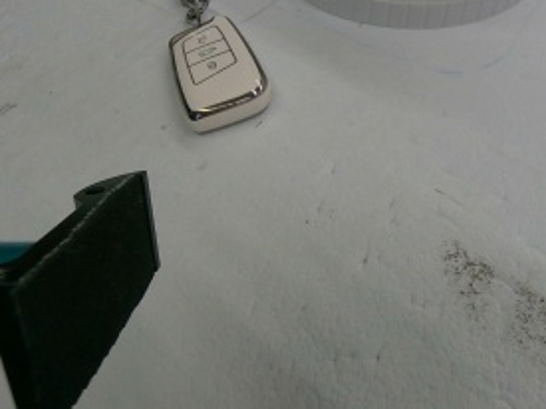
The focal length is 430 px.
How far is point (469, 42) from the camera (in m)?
0.23
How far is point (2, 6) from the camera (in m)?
0.26
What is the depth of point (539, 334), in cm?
13.9
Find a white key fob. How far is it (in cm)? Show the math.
Position in the image: (223, 80)
Edges: (181, 90), (255, 56)
Span in pixels = √((255 - 181)² + (90 - 56)²) = 81 px
Real span ≈ 3.7 cm
Depth = focal length × real span / span in pixels = 430 × 3.7 / 81 = 19.6 cm
